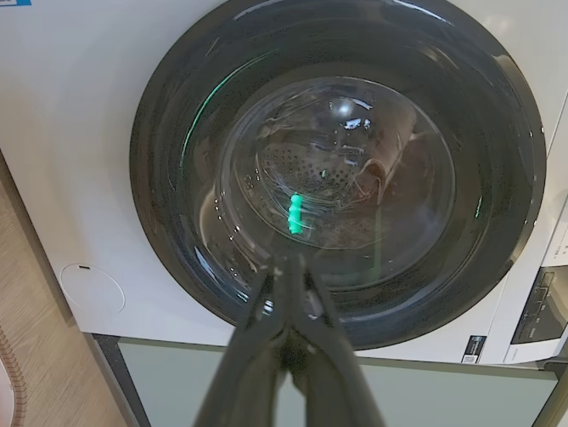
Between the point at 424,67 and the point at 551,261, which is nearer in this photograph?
the point at 424,67

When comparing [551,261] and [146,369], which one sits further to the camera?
[146,369]

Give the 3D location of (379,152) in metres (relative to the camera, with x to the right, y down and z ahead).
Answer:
(0.116, -0.074, 0.506)

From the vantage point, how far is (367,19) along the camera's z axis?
15.05 inches

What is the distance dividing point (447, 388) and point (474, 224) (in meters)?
0.37

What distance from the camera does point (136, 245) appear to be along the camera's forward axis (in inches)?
24.53

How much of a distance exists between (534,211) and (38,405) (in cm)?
81.3

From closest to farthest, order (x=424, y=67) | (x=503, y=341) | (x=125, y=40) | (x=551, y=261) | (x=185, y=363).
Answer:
(x=424, y=67) < (x=125, y=40) < (x=551, y=261) < (x=503, y=341) < (x=185, y=363)

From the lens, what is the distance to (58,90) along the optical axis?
0.51 m

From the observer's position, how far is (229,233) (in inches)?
22.40

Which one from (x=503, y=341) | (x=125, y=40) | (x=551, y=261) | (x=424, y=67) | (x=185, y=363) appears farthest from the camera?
(x=185, y=363)

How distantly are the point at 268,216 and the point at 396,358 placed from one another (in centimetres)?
32.6

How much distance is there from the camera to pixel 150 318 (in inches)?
28.09

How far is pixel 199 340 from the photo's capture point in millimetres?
723

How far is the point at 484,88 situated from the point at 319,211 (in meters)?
0.25

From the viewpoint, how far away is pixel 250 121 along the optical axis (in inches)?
19.61

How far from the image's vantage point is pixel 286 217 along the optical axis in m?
0.58

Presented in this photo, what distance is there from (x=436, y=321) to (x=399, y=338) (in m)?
0.06

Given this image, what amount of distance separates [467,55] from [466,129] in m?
0.09

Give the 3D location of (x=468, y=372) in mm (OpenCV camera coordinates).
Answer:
(312, 269, 693)

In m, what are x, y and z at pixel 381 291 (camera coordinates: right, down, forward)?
(0.138, 0.110, 0.584)

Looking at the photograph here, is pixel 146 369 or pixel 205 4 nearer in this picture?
pixel 205 4

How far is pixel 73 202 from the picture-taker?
0.60 metres
